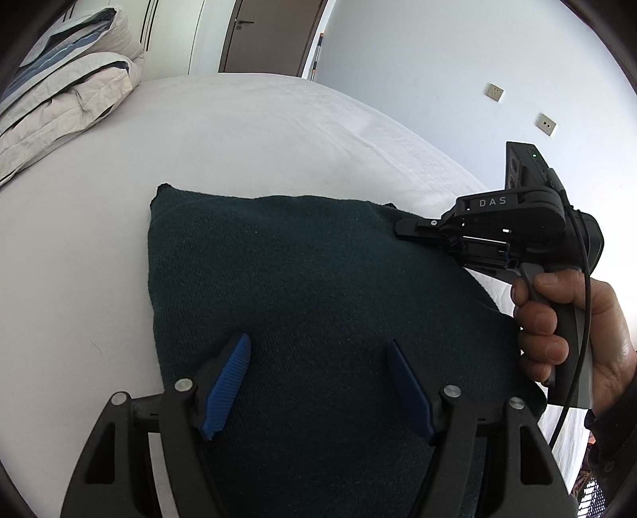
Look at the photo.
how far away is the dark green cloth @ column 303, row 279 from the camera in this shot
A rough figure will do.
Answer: 14 centimeters.
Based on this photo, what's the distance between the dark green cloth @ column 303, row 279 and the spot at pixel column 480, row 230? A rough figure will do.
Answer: 14 centimeters.
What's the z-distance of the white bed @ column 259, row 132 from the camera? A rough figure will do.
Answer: 32 centimeters.
